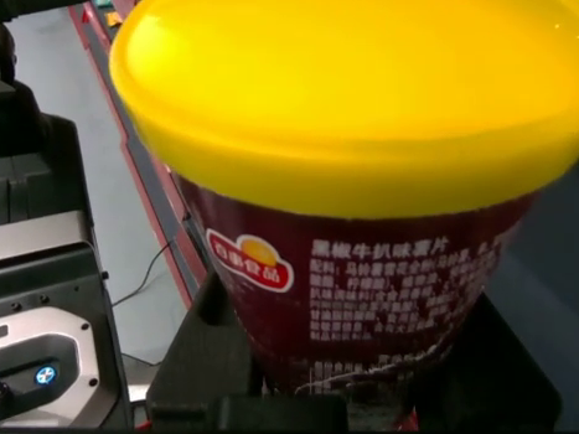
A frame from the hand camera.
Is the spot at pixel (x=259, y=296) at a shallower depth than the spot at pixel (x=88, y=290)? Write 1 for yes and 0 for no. 1
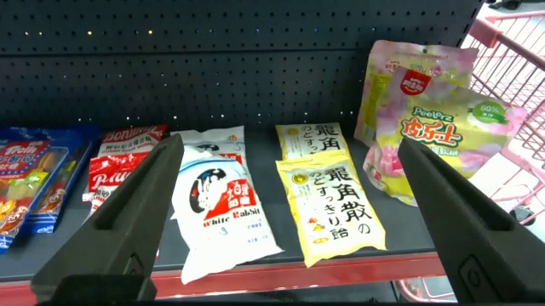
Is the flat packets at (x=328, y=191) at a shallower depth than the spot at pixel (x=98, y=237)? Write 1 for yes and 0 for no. 0
